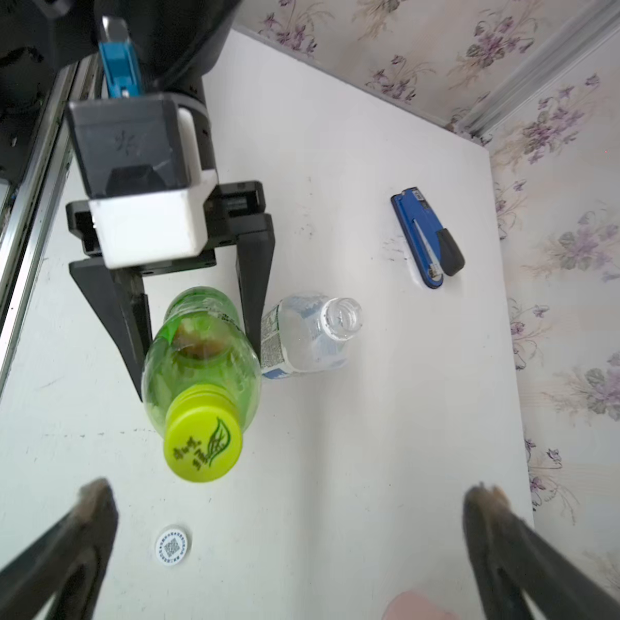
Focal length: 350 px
Measure the width of the yellow-green cap located at <202, 444> from the image. (in centimeters) roughly 2.7 centimetres
Tell me how long the blue stapler is, end to end. (in centimeters) roughly 14.2 centimetres
which is deeper the white cap located at <171, 543> or the green bottle the white cap
